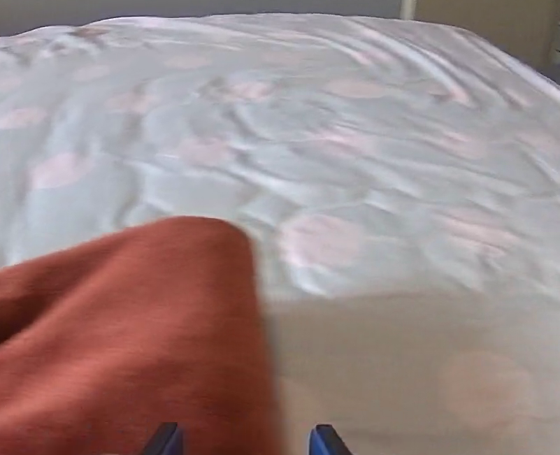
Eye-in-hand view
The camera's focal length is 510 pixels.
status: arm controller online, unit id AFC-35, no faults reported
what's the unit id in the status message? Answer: the unit id is AFC-35.
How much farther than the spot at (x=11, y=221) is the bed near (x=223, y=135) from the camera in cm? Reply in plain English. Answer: About 14.0 centimetres.
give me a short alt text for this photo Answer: reddish cloth on a polka dot bedspread
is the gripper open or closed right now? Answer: it's open, with a gap between the two tips.
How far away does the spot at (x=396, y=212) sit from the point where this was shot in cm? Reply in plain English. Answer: The depth is 46.8 centimetres.
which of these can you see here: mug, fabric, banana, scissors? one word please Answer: fabric
